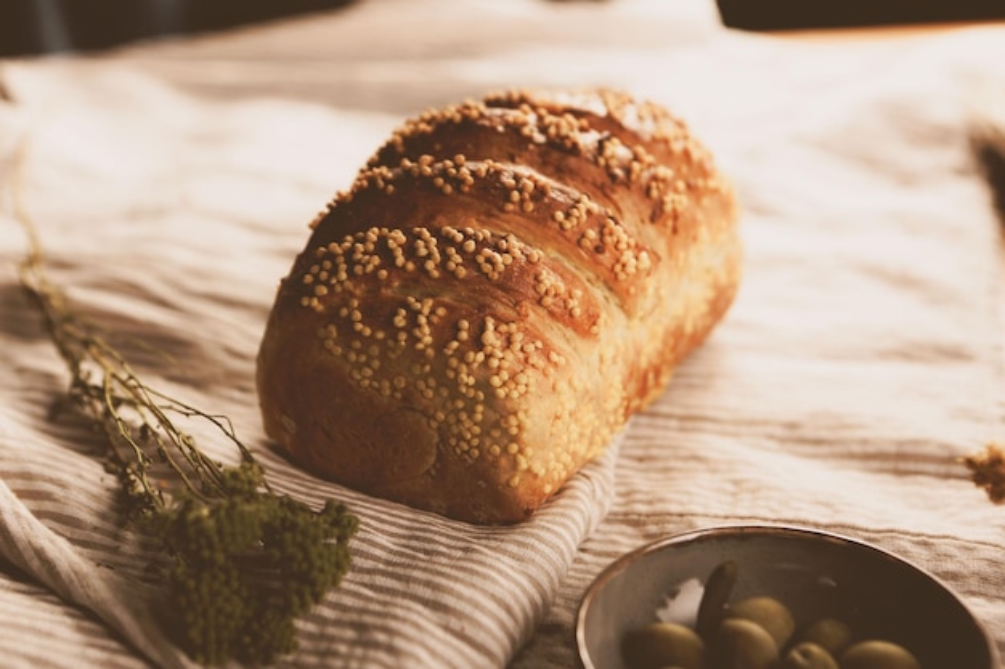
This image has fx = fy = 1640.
[request] Please report the distance between the lens and the loaf of bread. Report lengths in cm. No need to be exact. Just the number.
[reply] 64
[request] Depth to the green olive at <766, 616>, please. Report lengths in cm. No need to be exact. Just the number.
[reply] 54
[request] The green olive at <766, 616> and the loaf of bread at <498, 302>: distance? Report lengths in cm. No need to be exact. Just the number.
[reply] 17
